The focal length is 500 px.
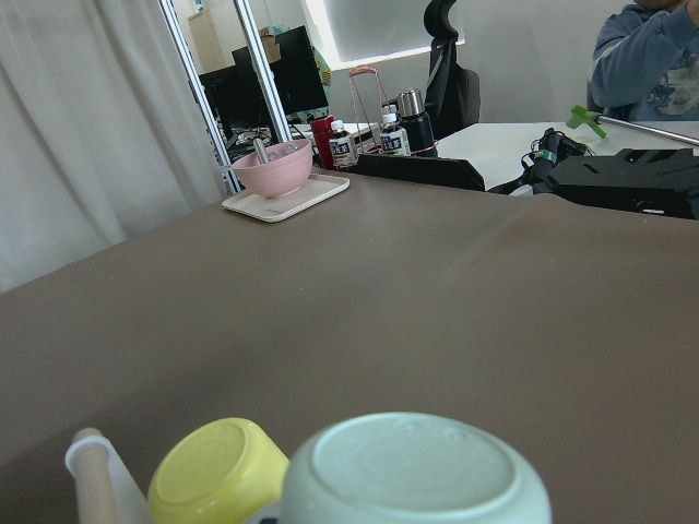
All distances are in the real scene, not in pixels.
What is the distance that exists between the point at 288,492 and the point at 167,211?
1.82 meters

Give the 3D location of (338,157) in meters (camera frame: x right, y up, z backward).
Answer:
(-0.033, 0.264, -1.296)

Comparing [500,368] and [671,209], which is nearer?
[500,368]

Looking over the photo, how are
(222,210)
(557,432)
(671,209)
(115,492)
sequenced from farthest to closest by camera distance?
(222,210), (671,209), (557,432), (115,492)

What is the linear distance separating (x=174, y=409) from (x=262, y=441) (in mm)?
366

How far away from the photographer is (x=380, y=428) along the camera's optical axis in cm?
27.5

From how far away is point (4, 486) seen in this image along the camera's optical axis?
511mm

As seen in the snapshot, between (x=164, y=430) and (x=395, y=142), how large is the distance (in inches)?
32.59

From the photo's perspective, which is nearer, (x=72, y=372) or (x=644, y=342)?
(x=644, y=342)

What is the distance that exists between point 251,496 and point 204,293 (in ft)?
2.09

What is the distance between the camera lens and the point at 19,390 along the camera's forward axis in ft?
2.27

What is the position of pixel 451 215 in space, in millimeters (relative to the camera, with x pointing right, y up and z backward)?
(163, 73, -818)

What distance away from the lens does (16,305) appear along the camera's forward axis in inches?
40.70

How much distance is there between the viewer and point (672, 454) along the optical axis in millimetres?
342

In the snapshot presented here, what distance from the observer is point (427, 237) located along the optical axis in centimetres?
77.0

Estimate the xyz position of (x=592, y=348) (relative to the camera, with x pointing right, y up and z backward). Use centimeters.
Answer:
(21.8, -8.0, -45.5)

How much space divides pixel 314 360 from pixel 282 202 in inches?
25.77

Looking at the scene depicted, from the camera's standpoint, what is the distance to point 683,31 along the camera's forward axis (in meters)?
1.09

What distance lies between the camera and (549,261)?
610 mm

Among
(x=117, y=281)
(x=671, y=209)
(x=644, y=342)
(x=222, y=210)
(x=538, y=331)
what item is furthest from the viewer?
(x=222, y=210)

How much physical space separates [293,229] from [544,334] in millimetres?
583

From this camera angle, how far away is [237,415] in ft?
1.68

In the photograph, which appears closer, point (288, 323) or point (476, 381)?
point (476, 381)
